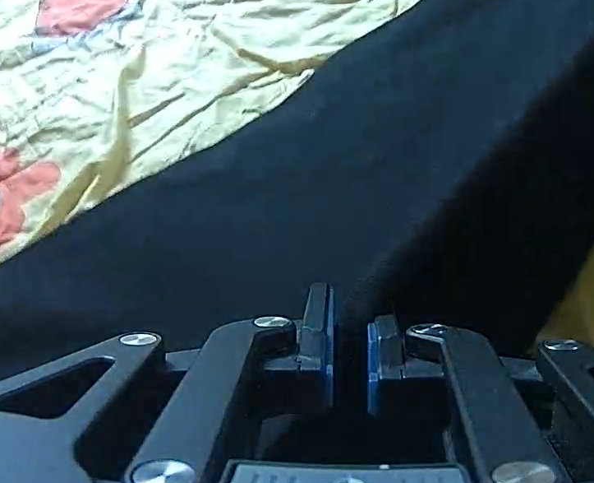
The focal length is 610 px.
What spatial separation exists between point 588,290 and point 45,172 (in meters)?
0.263

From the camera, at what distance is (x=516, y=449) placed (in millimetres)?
67

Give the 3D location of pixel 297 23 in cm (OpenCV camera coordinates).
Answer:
(-0.1, -13.5, 36.5)

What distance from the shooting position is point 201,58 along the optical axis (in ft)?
1.180

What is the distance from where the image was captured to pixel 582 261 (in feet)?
0.595

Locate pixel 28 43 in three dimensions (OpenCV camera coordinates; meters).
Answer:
(-0.226, -0.156, 0.455)

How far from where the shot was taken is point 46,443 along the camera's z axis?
69 millimetres

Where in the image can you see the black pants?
[322,130]

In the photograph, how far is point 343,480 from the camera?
2.55 inches

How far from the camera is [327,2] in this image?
384 mm

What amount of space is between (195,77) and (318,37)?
7.6cm

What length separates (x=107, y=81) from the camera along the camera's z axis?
0.367 meters

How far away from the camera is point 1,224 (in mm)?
280
